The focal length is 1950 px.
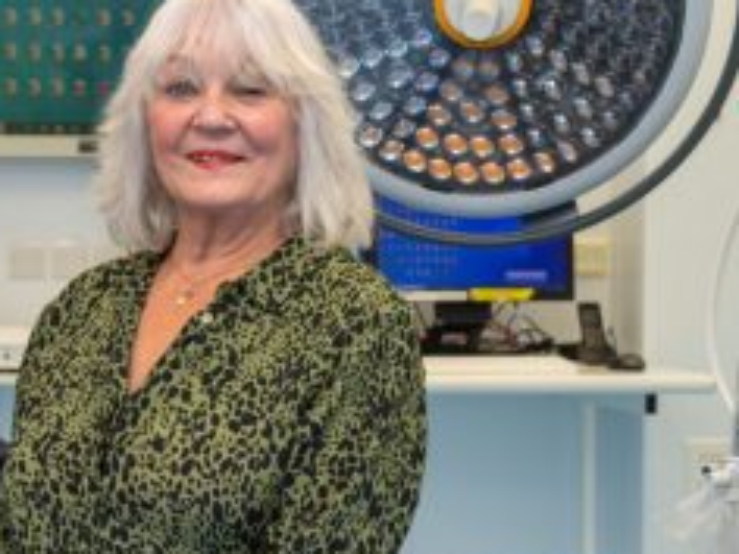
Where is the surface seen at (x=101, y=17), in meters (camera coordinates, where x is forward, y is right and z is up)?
(3.94, -0.54, 0.53)

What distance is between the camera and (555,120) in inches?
68.6

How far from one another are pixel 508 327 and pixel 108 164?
227cm

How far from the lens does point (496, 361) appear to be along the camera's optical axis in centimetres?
397

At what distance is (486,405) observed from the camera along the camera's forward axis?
4.38m

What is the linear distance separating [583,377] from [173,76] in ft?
6.59

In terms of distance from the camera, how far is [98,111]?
3976 millimetres

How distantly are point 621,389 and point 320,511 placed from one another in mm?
2119

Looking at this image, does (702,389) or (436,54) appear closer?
(436,54)

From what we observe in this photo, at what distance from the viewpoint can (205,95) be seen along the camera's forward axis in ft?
6.01

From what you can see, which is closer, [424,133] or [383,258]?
[424,133]

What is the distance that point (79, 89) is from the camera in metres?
3.97

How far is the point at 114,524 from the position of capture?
5.65ft

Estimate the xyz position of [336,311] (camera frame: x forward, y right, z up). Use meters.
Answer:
(1.76, -0.03, -0.03)

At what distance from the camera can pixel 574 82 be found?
1.74 m

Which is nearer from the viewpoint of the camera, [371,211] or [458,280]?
[371,211]

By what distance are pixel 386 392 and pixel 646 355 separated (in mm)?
2388

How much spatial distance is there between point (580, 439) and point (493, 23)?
280 cm

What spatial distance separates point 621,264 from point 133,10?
118cm

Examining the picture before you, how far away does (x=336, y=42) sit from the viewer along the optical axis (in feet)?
5.72

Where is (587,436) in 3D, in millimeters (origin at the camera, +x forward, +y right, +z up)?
(4376, 474, -351)
